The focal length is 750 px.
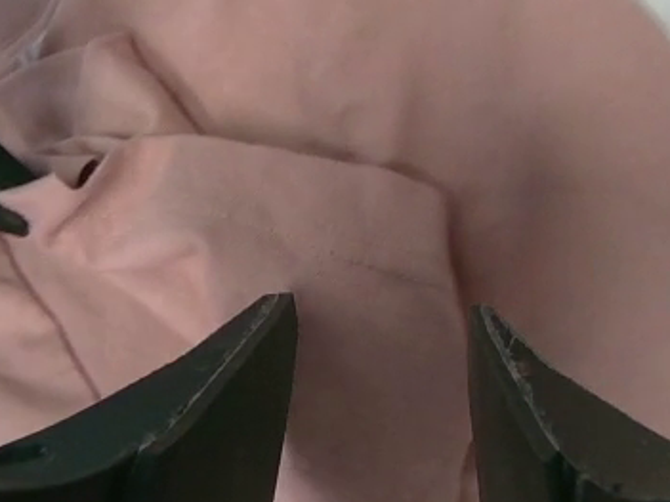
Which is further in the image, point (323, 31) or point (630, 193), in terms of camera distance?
point (323, 31)

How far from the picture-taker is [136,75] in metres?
0.209

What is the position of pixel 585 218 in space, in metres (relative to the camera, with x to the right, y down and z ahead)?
(0.056, -0.007, 0.165)

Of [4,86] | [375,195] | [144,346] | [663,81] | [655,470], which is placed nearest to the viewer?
[655,470]

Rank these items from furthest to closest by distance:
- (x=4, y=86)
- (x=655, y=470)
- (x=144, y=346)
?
1. (x=4, y=86)
2. (x=144, y=346)
3. (x=655, y=470)

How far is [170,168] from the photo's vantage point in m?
0.191

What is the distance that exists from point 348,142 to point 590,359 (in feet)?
0.261

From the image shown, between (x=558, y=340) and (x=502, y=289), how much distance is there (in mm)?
17

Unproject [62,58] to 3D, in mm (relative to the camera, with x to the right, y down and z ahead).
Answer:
(-79, -56, 224)

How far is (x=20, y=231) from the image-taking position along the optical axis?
19.8 centimetres

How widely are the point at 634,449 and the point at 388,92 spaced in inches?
5.02

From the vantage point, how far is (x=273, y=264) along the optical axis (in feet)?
0.599

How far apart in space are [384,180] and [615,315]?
61 mm

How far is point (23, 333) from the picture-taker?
0.720ft

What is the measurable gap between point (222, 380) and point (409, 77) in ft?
0.350

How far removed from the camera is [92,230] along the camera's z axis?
19.9cm

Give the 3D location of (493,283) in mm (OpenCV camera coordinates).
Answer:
(37, 8, 174)

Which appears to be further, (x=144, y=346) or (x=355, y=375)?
(x=144, y=346)

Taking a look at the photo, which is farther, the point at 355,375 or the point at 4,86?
the point at 4,86

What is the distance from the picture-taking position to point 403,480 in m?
0.169

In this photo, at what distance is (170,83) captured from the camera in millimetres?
218

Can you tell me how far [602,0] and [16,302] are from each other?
175mm

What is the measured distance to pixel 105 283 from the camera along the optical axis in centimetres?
20.9
